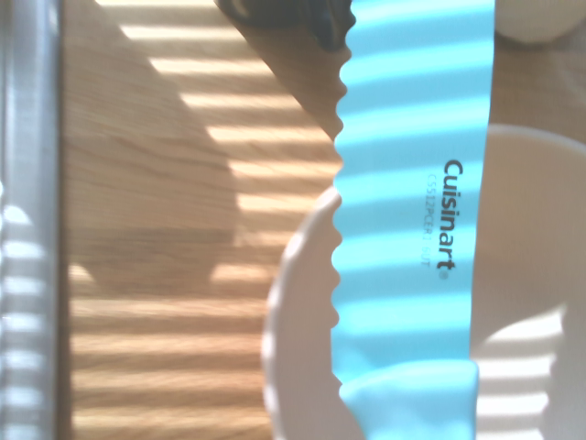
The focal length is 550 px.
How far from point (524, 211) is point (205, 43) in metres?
0.201

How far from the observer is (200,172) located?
1.058ft

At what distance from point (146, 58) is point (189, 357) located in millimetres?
175

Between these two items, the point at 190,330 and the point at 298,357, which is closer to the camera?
the point at 298,357

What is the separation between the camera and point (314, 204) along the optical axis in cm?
32.4

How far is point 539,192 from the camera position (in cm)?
27.0

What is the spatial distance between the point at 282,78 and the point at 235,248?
0.342ft

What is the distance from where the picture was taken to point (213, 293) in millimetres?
317

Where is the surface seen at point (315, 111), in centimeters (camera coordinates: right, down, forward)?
(1.3, -6.1, 32.8)

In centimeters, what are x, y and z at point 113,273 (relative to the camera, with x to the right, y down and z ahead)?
(-10.2, 3.3, 31.5)

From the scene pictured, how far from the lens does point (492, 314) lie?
311mm

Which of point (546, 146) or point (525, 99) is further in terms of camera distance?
point (525, 99)

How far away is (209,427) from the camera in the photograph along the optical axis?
0.310 metres

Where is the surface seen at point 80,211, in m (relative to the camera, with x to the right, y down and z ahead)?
(-0.121, -0.002, 0.317)

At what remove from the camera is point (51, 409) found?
30.0 centimetres

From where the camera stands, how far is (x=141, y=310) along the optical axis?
0.314 metres

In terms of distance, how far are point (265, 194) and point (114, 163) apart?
8.8cm

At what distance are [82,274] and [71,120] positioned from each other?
0.290 ft

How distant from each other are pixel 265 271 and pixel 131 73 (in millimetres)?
139

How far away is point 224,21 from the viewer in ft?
1.084

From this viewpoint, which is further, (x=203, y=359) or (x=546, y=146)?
(x=203, y=359)
